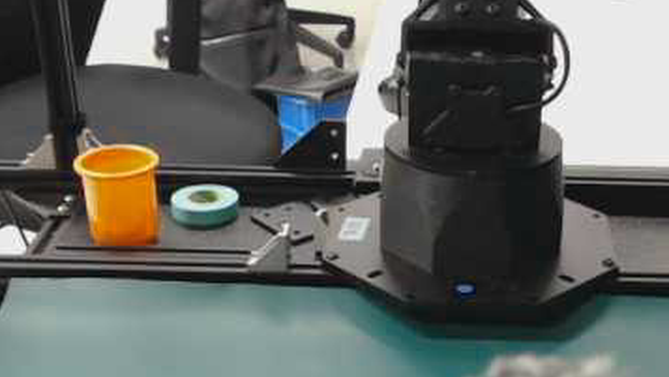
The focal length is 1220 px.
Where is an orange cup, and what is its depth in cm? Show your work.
Pixel: (118, 194)
Opposite edges: (86, 197), (159, 194)
Size in pixels = sqrt((159 - 86)^2 + (197 - 194)^2) = 73 px
Physical size: about 4.8 cm
Distance = focal length * physical size / size in pixels = 1220 * 4.8 / 73 = 80.2 cm
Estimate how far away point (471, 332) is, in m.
0.749
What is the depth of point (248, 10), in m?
2.926
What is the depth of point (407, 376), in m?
0.704
